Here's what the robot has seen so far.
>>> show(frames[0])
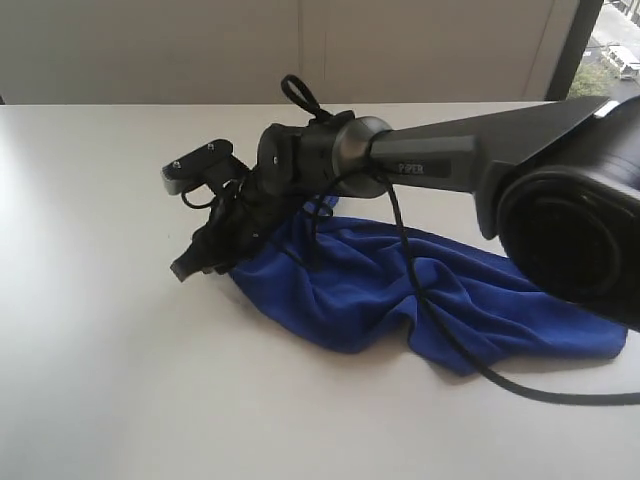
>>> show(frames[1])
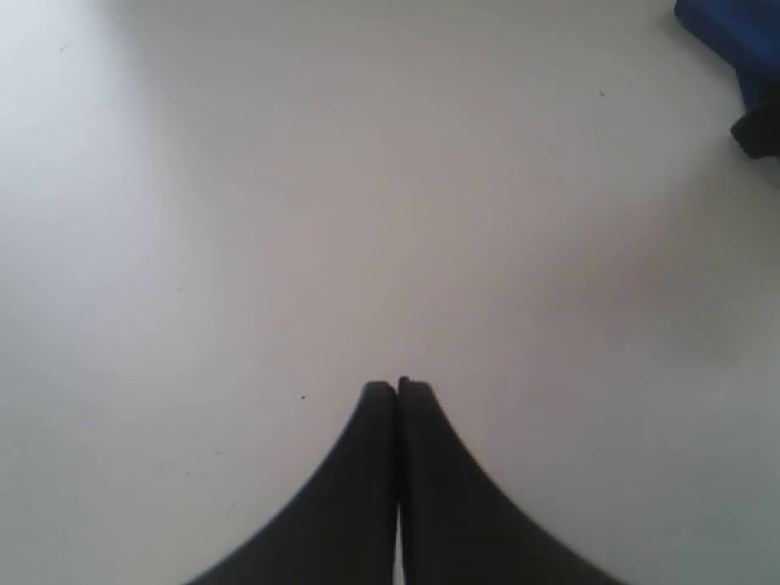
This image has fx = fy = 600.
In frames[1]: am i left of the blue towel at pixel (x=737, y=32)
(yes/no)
yes

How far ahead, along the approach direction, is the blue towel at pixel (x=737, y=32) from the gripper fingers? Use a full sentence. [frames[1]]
Along the tool axis, the blue towel at pixel (x=737, y=32) sits beyond the tool tip by 12.0in.

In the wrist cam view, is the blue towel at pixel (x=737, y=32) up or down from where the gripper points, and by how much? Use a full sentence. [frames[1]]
Looking through the wrist camera, the vertical separation between the gripper's forward line and the blue towel at pixel (x=737, y=32) is 3.0in up.

